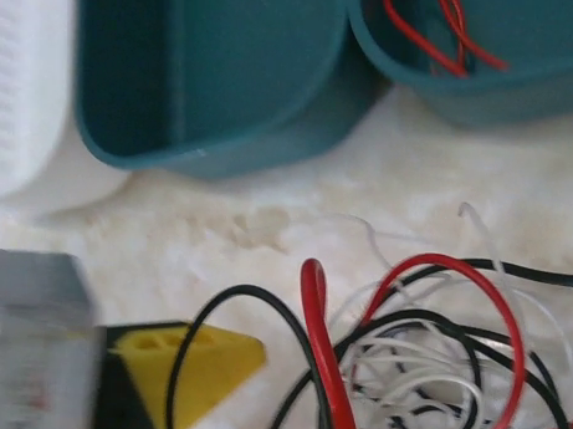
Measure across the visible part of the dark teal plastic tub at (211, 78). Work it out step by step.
Actual size ≈ 16.2 cm
Edge pixels: (78, 78), (377, 78)
Size in pixels = 377 − 78 = 299 px
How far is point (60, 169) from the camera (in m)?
0.274
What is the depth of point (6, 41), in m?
0.383
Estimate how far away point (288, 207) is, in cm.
27.9
